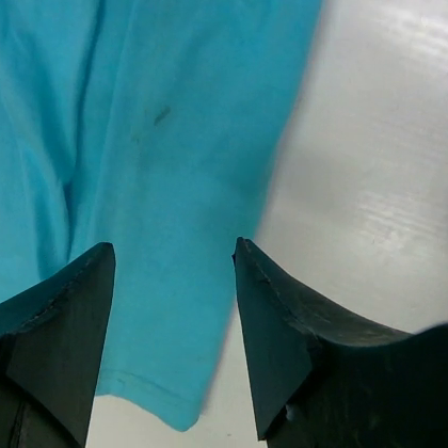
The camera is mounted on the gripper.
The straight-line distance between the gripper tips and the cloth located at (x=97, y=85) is 4 inches.
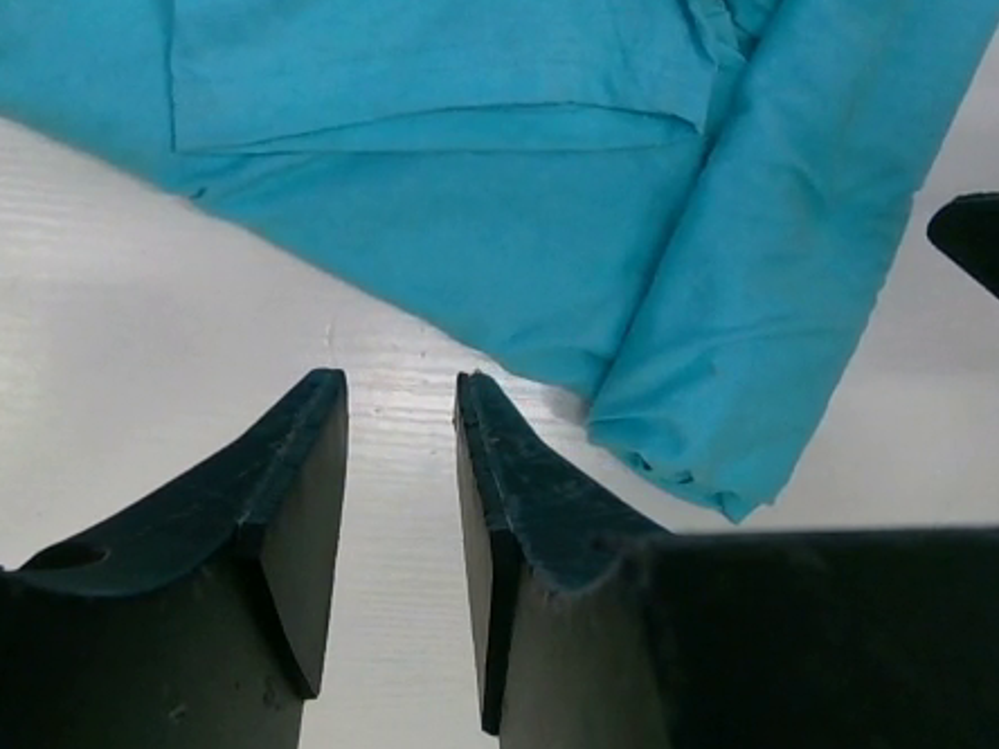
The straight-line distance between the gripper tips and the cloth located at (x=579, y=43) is 6 inches.
